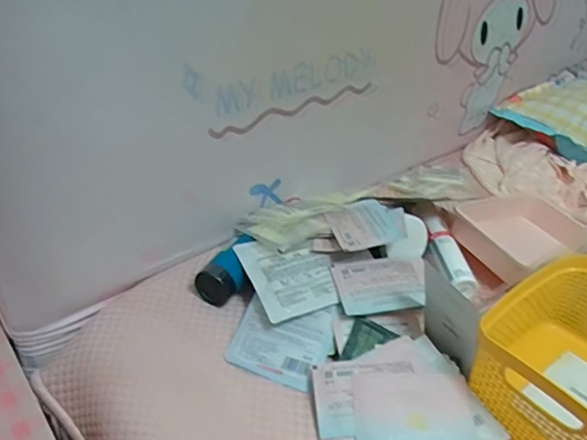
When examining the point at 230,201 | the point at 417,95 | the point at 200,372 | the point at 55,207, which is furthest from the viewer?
the point at 417,95

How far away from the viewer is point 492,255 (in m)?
0.742

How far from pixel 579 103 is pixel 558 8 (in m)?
0.210

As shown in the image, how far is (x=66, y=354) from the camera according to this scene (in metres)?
0.599

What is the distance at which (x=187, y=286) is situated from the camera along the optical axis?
66.2 cm

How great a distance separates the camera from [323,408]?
1.690ft

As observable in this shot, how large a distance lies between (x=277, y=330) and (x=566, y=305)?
1.189 feet

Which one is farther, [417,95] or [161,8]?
[417,95]

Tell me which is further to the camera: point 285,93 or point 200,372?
point 285,93

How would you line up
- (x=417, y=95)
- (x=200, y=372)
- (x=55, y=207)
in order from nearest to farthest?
(x=200, y=372) → (x=55, y=207) → (x=417, y=95)

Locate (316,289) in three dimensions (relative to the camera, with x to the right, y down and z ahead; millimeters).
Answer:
(27, 83, 608)

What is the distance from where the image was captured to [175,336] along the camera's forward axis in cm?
59.7

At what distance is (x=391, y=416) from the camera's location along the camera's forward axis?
501 millimetres

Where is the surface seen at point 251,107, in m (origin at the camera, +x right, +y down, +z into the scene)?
(-0.052, -0.139, 0.635)

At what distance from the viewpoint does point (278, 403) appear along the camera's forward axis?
0.531m

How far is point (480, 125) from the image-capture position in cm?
105.2

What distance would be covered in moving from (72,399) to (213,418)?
170 mm

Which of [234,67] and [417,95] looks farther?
[417,95]

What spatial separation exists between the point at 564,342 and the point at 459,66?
48.7 centimetres

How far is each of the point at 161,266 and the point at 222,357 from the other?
0.553ft

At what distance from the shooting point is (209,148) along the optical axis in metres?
0.636

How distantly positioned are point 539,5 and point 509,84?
15.2 centimetres

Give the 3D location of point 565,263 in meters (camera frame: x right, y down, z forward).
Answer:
(0.309, 0.050, 0.585)
